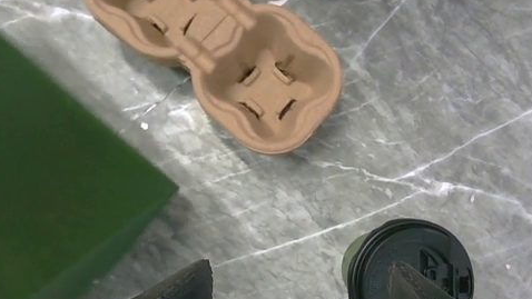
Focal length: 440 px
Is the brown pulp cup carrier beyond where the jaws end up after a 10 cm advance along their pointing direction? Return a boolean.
True
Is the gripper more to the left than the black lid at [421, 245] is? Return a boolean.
True
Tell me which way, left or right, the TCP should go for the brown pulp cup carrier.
Left.
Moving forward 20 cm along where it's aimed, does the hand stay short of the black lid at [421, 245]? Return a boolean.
False
